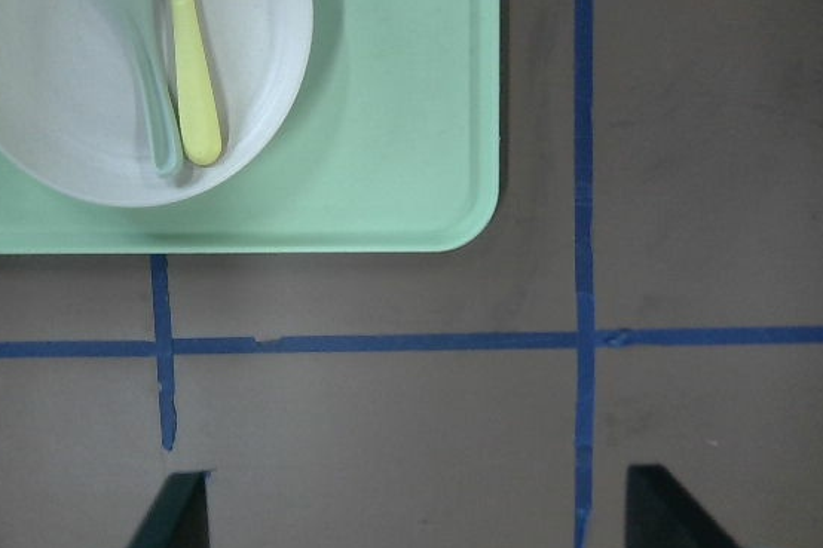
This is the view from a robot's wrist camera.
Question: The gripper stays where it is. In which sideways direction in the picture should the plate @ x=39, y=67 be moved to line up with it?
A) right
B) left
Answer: A

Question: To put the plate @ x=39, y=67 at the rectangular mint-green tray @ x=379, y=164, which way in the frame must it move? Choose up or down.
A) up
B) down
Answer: B

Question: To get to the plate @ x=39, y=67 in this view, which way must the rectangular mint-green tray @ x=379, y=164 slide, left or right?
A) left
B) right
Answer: A

